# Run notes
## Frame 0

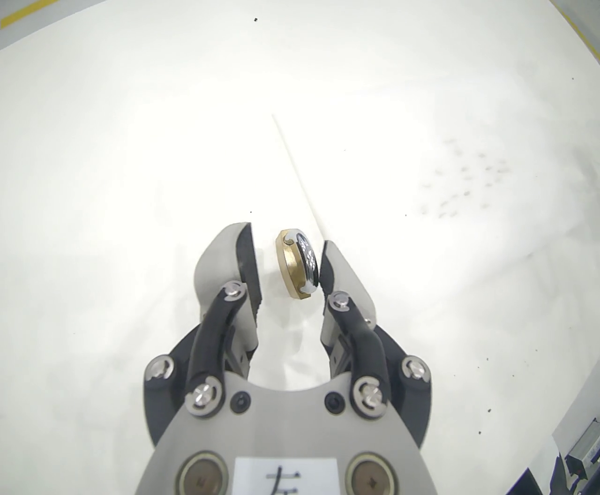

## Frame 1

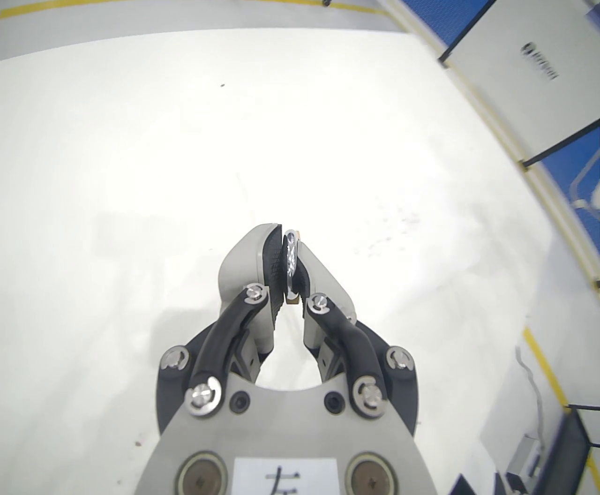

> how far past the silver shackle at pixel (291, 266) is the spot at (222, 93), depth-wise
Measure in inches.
4.9 inches
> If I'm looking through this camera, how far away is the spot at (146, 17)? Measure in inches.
45.6 inches
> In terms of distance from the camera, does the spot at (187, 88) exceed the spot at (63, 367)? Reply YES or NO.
YES
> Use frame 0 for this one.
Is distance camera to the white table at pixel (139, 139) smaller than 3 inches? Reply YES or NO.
NO
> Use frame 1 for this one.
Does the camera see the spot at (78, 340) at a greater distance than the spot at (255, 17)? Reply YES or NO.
NO
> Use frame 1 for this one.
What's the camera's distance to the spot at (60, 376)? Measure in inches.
5.1 inches
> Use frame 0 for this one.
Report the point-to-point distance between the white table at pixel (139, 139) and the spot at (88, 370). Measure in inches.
6.5 inches
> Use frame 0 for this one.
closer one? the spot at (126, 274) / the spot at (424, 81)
the spot at (126, 274)
